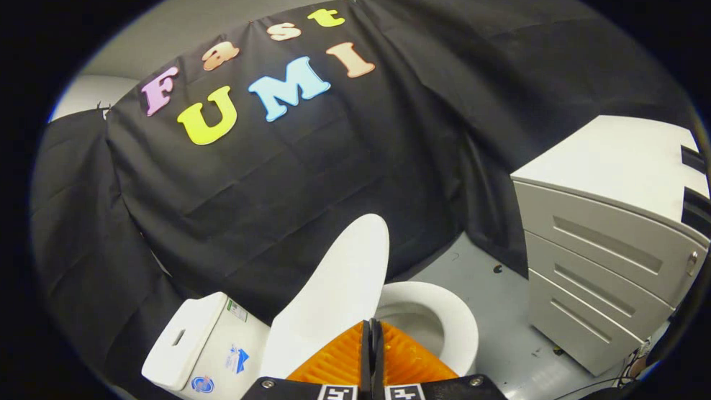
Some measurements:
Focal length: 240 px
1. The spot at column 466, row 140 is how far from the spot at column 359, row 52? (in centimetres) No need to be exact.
around 80 centimetres
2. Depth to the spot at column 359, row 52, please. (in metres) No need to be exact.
around 1.06 metres
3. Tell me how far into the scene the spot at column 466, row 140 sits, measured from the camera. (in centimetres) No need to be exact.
around 100 centimetres
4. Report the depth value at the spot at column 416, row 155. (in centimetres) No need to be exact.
around 115 centimetres
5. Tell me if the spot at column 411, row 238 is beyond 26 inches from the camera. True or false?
true
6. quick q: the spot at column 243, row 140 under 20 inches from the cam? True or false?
false
